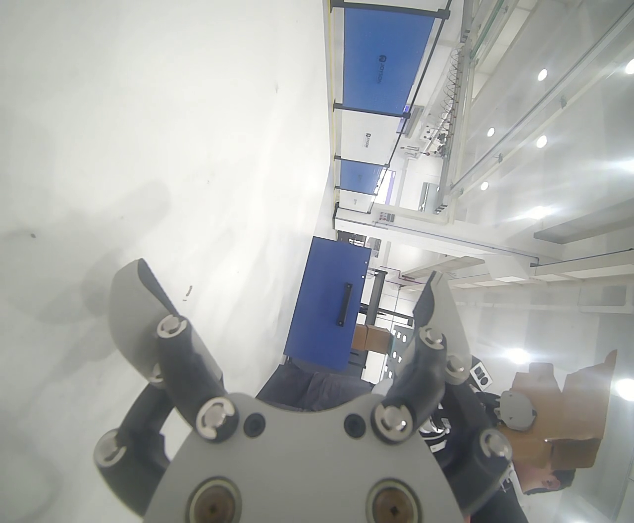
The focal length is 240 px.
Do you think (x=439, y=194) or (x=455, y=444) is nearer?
(x=455, y=444)

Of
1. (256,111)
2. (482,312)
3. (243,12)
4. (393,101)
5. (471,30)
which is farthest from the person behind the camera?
(482,312)

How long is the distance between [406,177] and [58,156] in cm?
739.2

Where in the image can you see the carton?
(568, 396)

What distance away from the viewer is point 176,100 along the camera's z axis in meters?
0.118

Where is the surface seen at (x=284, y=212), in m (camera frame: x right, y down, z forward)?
(-0.036, -0.074, 0.359)

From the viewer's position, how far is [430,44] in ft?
7.996

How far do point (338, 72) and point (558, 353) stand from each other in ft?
21.007

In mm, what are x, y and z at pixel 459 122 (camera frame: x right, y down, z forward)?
(3500, -3208, 5284)

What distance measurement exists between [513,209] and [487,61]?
3.317 m

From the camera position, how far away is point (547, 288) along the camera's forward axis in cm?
491.8

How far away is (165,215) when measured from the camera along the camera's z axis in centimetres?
13.1

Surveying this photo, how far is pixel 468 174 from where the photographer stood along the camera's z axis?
557.7 cm

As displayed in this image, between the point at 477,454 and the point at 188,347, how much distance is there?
90 millimetres

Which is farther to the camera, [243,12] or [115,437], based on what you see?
[243,12]

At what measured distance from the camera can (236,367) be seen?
305 millimetres

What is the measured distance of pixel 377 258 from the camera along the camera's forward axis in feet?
24.887

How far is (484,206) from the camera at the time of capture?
5.720 m
